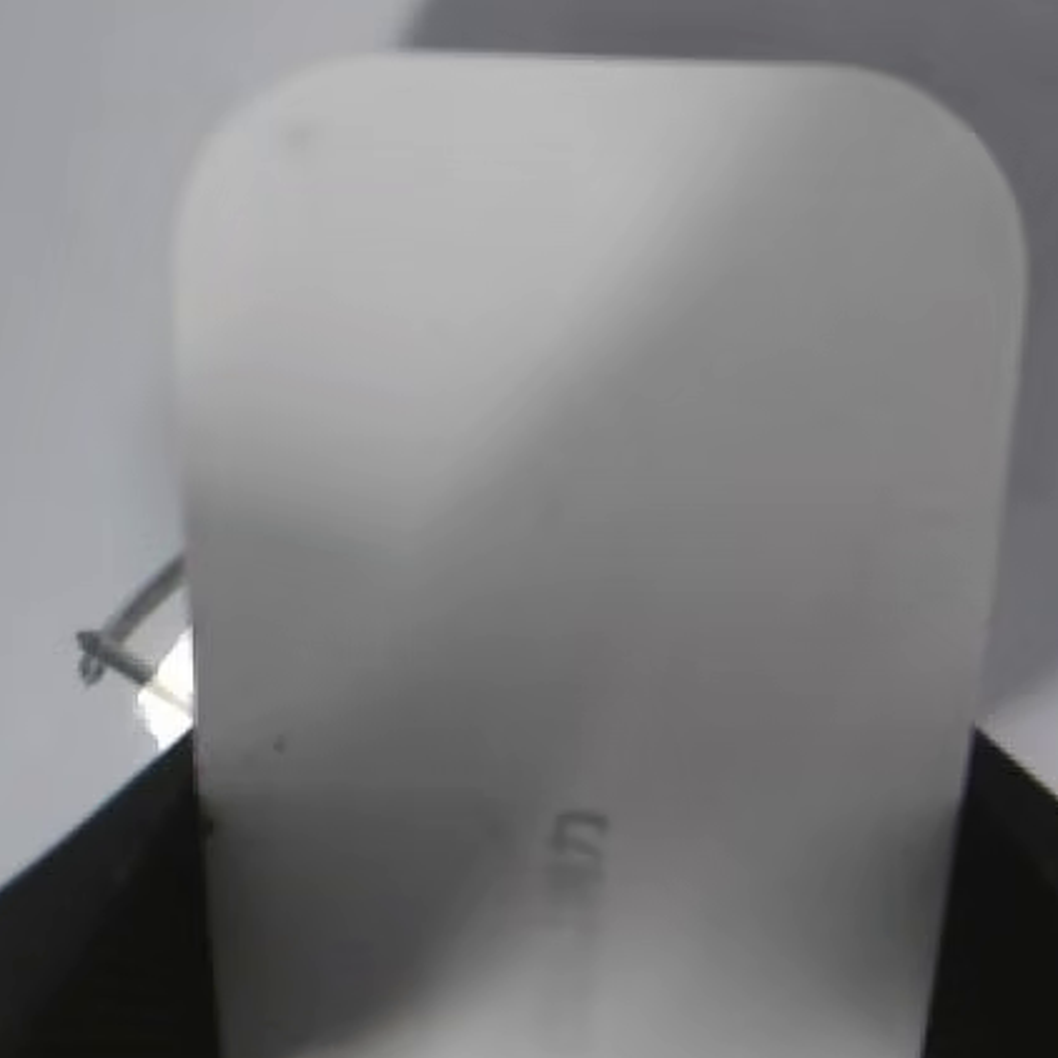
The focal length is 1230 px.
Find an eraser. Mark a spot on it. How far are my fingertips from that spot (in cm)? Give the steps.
Where the fingertips would meet: at (567, 786), depth ≈ 12.1 cm
Eraser: at (587, 600), depth ≈ 9.3 cm
Ahead = object depth - fingertip depth = 9.3 - 12.1 = -2.8 cm
Right of the fingertips ≈ 0.2 cm
Down from the fingertips ≈ -2.0 cm
Total distance = √(ahead² + right² + down²) = √((-2.8)² + 0.2² + (-2.0)²) = 3.4 cm
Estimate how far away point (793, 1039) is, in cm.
10.1
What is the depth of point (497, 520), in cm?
9.1
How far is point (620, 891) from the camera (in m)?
0.098
